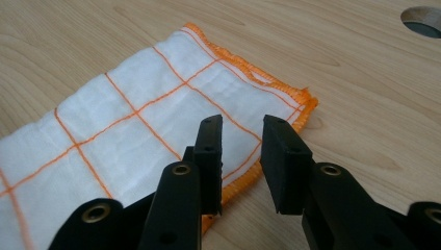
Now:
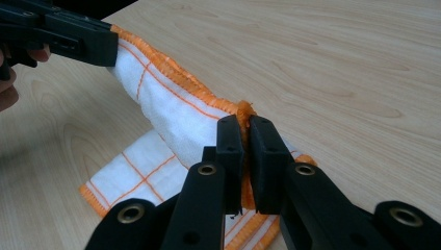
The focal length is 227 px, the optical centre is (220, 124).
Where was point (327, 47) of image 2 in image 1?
[255, 30]
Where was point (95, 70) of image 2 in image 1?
out of view
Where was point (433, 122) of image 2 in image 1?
[355, 137]
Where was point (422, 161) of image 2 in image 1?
hidden
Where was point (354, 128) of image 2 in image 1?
hidden
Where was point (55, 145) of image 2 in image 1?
out of view
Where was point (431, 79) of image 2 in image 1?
[361, 79]
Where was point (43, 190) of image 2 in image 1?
out of view
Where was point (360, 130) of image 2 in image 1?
hidden
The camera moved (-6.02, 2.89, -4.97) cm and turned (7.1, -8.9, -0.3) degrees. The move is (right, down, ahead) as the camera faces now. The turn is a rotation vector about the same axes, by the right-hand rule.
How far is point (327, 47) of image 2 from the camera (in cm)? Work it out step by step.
Same point in image 1: (255, 30)
Lens distortion: small
With the camera's turn undone = (255, 30) rotated by (-7.1, 8.9, 0.3) degrees = (290, 59)
Parallax in x = 290 - 327 = -37 px
Pixels from centre = 290 - 220 = 70 px
Depth = (focal length · move right - pixels from centre · move ahead) / parallax = (227 · (-6.02) - 70 · (-4.97)) / (-37) = (-1366.54 - (-347.9)) / (-37) = -1018.64 / (-37) = 27.5 cm
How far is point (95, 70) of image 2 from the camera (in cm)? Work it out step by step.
Same point in image 1: out of view, so can't triangulate
Depth ≈ 34.3 cm
